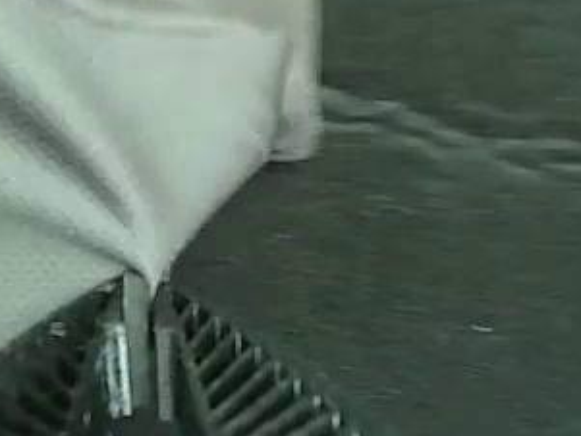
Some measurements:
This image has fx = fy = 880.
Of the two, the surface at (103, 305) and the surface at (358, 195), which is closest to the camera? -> The surface at (103, 305)
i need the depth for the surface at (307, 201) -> 192 mm
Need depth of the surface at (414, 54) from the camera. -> 180 mm
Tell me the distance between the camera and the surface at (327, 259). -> 198 mm
